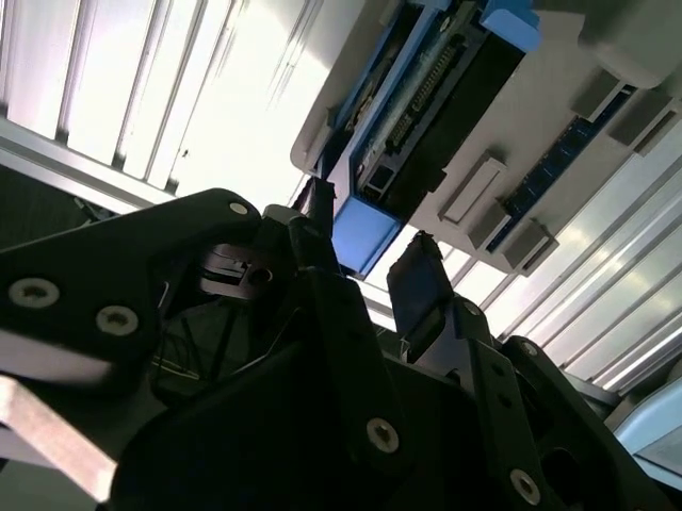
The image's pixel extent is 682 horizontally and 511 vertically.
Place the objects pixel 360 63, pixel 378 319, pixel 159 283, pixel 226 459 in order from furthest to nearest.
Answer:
pixel 378 319 → pixel 360 63 → pixel 159 283 → pixel 226 459

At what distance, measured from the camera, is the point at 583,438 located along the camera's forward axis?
91mm

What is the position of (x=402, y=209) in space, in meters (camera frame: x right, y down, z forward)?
(0.023, -0.016, 0.153)

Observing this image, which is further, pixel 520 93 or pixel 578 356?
pixel 578 356

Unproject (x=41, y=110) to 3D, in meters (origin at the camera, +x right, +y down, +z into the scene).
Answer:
(-0.205, -0.099, 0.288)

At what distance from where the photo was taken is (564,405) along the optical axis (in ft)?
0.32

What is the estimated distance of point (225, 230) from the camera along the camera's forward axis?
0.10 m

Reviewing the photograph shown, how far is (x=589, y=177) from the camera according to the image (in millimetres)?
306

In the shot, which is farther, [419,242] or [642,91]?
[642,91]

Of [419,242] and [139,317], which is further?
[419,242]

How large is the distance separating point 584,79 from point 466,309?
9.16 inches

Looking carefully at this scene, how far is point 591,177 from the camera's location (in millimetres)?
306

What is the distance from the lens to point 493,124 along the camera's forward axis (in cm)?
28.3

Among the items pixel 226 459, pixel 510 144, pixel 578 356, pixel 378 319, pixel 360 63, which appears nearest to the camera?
pixel 226 459

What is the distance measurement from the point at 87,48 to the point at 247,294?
25.7cm

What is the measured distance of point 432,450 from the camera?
0.238 ft

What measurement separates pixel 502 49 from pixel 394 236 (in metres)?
0.07

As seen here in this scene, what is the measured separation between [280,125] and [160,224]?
0.730 ft

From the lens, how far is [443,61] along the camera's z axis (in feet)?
0.42

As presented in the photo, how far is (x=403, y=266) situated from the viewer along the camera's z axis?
0.15 metres

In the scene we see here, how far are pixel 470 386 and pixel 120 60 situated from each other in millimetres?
293

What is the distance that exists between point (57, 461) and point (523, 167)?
0.31 m

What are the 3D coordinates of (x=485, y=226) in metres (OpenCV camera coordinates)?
(0.108, -0.020, 0.312)
